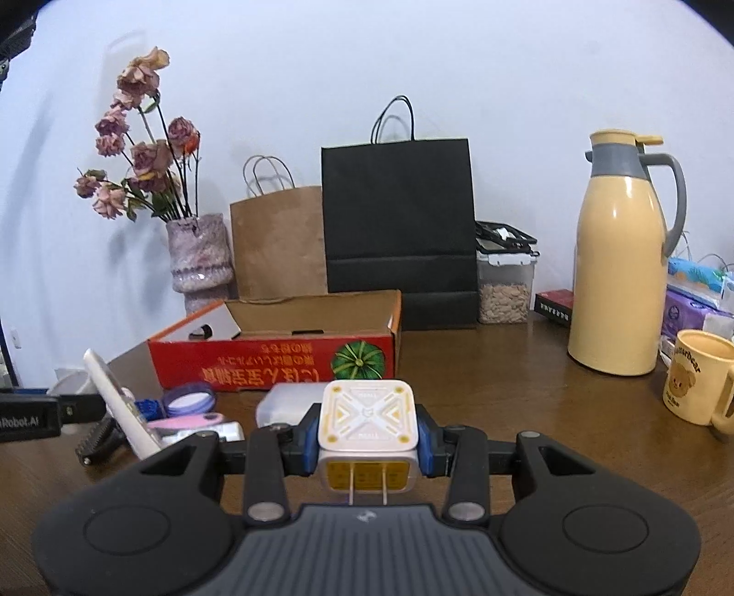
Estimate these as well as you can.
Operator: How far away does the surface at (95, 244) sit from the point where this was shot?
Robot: 74.3 cm
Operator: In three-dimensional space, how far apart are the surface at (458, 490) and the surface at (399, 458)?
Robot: 4.6 cm
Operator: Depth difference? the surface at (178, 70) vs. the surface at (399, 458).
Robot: 46.1 cm
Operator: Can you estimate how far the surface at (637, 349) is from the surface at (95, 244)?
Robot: 124.9 cm
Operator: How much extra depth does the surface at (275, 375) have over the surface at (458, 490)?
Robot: 31.9 cm
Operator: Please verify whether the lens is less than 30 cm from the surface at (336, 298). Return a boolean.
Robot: false
